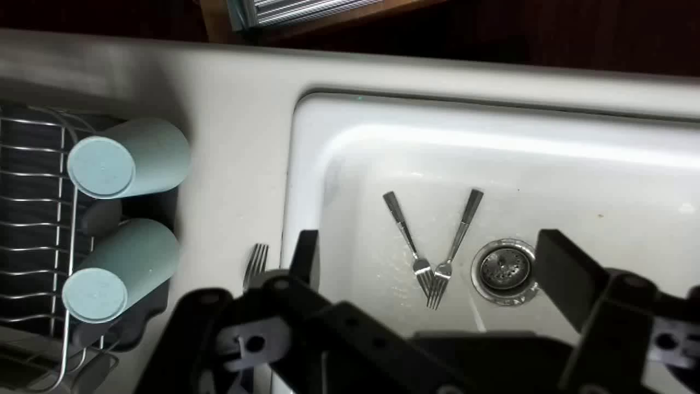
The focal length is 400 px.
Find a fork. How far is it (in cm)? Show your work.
Position in the image: (443, 271)
Edges: (430, 307), (476, 189)
Size in the image = √((476 - 430)² + (307 - 189)²) = 127 px
True size ≈ 20.6 cm
Depth = focal length × true size / size in the image = 400 × 20.6 / 127 = 64.9 cm
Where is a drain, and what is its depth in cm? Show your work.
Position in the image: (504, 282)
Edges: (499, 240), (508, 305)
Size in the image = √((508 - 499)² + (305 - 240)²) = 66 px
True size ≈ 10.9 cm
Depth = focal length × true size / size in the image = 400 × 10.9 / 66 = 66.1 cm
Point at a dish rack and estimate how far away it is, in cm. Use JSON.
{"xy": [45, 247], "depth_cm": 49.8}
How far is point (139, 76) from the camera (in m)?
0.49
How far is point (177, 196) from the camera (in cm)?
50.8
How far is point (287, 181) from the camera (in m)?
0.48
